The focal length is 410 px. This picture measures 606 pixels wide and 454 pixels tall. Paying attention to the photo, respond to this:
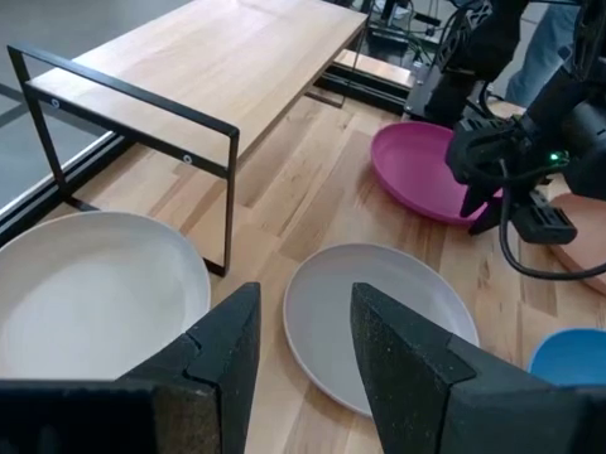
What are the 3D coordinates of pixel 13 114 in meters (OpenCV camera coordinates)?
(-1.383, -0.540, 1.846)

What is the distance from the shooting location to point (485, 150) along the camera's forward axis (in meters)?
0.425

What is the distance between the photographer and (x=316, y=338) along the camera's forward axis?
1.261 ft

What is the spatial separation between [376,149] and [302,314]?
0.300 m

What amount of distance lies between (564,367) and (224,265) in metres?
0.343

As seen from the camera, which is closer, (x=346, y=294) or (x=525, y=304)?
(x=346, y=294)

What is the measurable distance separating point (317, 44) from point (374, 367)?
18.11 inches

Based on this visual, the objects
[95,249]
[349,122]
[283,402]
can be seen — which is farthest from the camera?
[349,122]

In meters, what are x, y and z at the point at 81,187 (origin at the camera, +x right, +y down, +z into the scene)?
(-0.257, -0.046, 0.455)

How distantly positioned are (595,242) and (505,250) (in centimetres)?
23.7

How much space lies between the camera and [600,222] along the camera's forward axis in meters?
0.599

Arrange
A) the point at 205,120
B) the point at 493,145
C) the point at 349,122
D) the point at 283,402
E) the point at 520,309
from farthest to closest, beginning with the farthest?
the point at 349,122 > the point at 520,309 > the point at 493,145 > the point at 283,402 > the point at 205,120

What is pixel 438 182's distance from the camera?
1.941 feet

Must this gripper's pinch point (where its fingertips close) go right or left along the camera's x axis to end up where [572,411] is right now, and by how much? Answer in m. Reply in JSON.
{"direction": "right", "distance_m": 0.023}

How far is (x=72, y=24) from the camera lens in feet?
8.370

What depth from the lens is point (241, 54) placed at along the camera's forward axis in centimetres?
42.9

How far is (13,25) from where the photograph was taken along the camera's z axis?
242.0 cm

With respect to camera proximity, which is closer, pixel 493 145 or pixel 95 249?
pixel 95 249

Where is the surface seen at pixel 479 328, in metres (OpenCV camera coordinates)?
(0.180, 0.105, 0.431)

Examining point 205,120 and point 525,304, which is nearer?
point 205,120

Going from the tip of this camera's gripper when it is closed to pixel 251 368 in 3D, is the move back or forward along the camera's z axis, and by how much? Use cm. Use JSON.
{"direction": "back", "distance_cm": 2.5}

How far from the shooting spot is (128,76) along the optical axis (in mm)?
363

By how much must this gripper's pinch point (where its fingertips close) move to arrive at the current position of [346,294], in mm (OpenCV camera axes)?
(42, 50, 316)

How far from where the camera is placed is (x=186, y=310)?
0.372m

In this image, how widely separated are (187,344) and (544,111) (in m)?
0.425

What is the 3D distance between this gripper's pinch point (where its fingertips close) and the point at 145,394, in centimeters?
7.7

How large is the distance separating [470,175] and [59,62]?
15.06 inches
